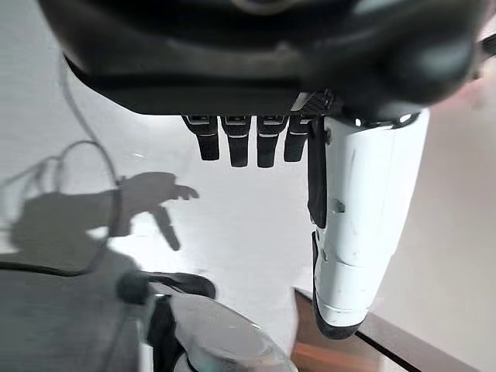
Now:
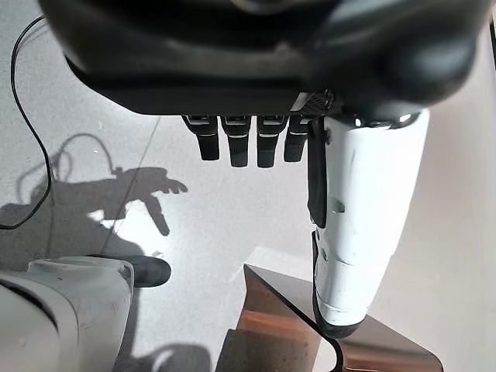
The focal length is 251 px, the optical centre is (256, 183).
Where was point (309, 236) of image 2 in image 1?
hidden
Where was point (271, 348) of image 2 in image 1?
out of view
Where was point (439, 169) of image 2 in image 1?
[483, 184]
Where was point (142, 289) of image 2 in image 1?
hidden
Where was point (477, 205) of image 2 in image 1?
out of view
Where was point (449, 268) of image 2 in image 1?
out of view
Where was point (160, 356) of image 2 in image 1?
out of view
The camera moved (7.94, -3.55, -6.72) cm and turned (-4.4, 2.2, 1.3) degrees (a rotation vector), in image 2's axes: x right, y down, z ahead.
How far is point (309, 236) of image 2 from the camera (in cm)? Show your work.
Same point in image 1: hidden, so can't triangulate
Estimated depth ≈ 80.0 cm
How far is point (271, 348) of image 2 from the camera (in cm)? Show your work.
Same point in image 1: out of view, so can't triangulate
Estimated depth ≈ 67.6 cm
